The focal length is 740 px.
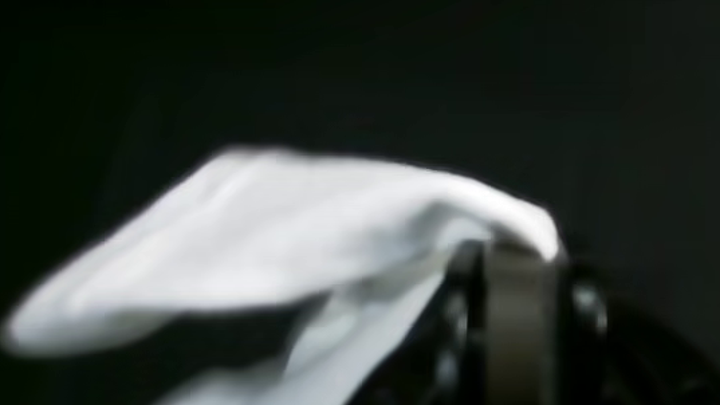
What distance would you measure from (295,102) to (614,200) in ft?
0.543

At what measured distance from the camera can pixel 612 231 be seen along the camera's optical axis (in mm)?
348

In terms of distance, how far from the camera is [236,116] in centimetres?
38.7

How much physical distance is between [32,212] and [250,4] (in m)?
0.147

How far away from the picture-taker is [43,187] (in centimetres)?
37.3

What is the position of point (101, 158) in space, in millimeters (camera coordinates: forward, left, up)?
(378, 114, 18)

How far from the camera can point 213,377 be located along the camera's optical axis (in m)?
0.322

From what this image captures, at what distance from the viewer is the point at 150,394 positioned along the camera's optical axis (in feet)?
1.062

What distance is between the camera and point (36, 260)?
1.167 ft

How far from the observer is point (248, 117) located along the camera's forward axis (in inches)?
15.20

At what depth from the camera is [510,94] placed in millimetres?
388

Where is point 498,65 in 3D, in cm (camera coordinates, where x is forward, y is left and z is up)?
(39.6, -7.4, 7.3)

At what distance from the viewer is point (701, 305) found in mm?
328

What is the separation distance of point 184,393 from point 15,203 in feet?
0.404

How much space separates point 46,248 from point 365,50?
0.175m

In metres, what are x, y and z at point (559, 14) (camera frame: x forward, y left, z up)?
(0.412, -0.112, 0.105)

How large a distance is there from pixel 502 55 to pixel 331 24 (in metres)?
0.090
